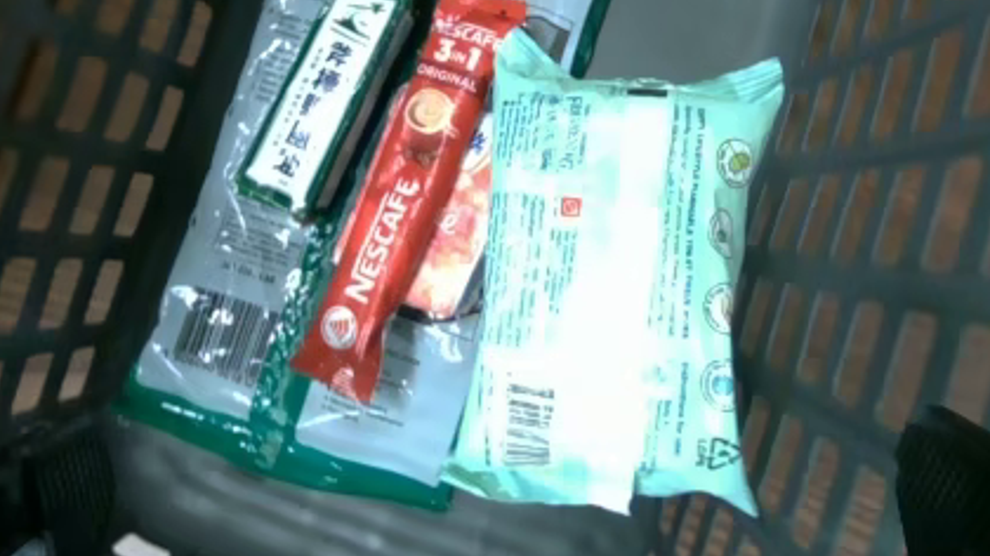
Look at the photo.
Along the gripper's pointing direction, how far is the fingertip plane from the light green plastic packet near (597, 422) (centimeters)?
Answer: 7.6 cm
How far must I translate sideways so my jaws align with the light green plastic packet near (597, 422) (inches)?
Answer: 0.9 in right
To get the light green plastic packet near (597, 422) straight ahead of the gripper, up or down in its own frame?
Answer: down
